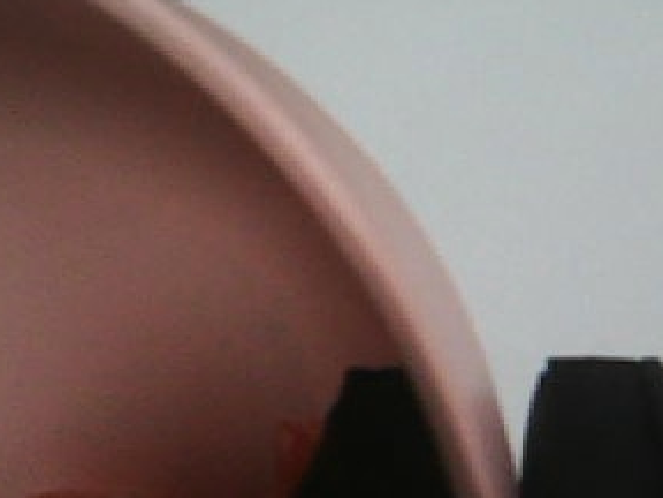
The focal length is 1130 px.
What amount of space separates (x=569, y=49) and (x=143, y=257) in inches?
14.64

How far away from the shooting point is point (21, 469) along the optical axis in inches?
6.33

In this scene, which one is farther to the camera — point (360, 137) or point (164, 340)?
point (360, 137)

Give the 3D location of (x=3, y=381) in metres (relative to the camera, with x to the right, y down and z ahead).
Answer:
(-0.042, 0.017, 0.159)

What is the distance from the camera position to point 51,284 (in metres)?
0.153

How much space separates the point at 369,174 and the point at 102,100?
0.045m

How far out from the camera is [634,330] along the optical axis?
0.388 m

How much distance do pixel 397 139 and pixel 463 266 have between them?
0.075 meters

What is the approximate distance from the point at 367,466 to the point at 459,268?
324 millimetres

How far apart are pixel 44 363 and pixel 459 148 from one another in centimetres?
31.9

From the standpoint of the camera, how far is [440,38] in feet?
1.654

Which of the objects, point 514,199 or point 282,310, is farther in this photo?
point 514,199

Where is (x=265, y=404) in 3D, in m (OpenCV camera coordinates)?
(-0.008, 0.019, 0.146)

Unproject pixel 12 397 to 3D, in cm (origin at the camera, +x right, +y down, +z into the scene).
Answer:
(-4.1, 1.9, 15.9)

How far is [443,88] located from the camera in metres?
0.483

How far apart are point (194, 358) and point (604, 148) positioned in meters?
0.325

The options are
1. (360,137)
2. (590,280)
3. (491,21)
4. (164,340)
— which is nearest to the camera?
(164,340)

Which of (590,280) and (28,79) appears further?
(590,280)

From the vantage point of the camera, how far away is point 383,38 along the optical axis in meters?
0.511

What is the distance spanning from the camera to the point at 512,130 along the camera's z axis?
46.0 cm

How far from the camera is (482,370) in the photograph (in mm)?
100

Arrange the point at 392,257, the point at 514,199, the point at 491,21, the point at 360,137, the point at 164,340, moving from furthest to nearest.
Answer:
the point at 491,21 > the point at 360,137 > the point at 514,199 > the point at 164,340 > the point at 392,257

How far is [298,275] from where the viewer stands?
13.4cm
